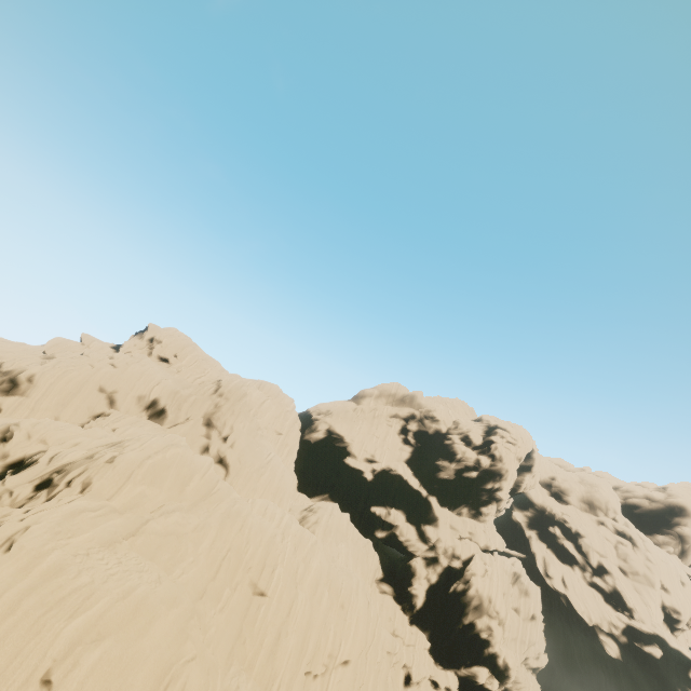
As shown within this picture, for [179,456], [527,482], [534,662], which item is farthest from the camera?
[527,482]

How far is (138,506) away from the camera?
1894 centimetres

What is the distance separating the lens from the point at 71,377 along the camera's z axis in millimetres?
33750

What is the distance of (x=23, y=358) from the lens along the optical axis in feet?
113

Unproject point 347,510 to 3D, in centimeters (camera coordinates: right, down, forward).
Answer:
(25, 2584, 5422)

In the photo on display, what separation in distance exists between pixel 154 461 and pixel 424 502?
142 feet

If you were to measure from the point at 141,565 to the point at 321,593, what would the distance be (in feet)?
60.9

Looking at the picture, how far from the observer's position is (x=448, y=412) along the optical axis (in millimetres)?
67938

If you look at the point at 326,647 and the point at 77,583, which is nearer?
the point at 77,583

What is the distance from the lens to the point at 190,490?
24.3m

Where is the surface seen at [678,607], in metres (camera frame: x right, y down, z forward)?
(51.70, 40.64, 53.62)

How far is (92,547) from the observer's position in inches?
567

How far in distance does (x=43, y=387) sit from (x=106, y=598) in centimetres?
2819

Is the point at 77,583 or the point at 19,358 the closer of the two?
the point at 77,583

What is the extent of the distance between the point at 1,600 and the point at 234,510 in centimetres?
1570

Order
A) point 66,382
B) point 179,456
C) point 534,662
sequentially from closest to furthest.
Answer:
1. point 179,456
2. point 66,382
3. point 534,662

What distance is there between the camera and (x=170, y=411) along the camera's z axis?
127 ft

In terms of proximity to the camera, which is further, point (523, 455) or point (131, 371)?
point (523, 455)

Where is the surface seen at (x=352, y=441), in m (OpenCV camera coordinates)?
(1.19, 16.14, 58.38)

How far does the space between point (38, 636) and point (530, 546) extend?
7095cm

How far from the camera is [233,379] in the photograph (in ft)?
153

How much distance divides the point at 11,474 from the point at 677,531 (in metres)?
105

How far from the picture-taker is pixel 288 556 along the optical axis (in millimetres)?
27938
